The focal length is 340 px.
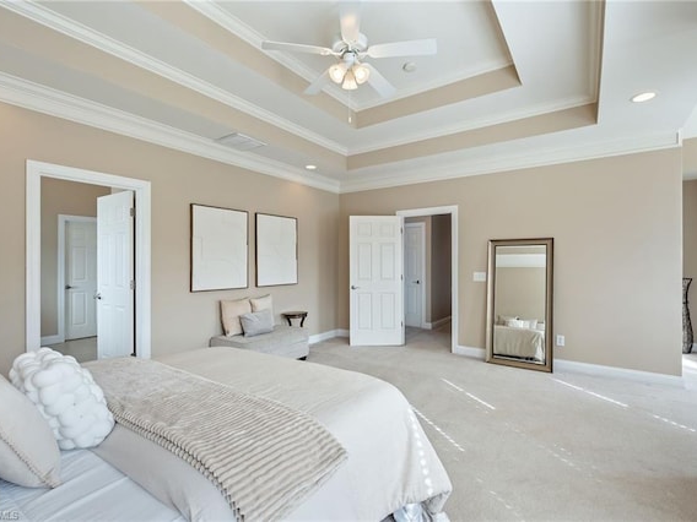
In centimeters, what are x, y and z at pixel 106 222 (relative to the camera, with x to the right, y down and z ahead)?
(-271, -43, 389)

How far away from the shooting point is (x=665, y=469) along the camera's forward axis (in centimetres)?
205

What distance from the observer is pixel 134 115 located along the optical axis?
10.7 feet

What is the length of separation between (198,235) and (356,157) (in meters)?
2.42

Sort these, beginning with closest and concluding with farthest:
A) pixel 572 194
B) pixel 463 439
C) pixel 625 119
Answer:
pixel 463 439, pixel 625 119, pixel 572 194

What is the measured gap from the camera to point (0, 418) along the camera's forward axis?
1.02 metres

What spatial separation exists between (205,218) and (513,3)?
346 cm

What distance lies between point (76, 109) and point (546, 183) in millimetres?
4899

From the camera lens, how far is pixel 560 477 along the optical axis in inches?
79.0

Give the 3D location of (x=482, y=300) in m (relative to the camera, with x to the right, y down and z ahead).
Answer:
(1.82, 0.54, 4.55)

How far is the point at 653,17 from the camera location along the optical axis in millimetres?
1841

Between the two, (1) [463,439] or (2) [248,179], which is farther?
(2) [248,179]

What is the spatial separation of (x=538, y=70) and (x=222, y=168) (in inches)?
136

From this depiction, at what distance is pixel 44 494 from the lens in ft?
3.45

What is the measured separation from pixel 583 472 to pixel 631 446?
1.92 ft

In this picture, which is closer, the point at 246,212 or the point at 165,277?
the point at 165,277

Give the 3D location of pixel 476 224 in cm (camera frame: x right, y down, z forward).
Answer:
(176, -49, 460)

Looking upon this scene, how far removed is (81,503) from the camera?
3.34 feet

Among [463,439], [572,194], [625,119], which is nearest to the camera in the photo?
[463,439]

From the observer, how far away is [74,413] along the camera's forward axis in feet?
4.17

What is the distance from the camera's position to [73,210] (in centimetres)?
564

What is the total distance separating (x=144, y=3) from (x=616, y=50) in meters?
3.02
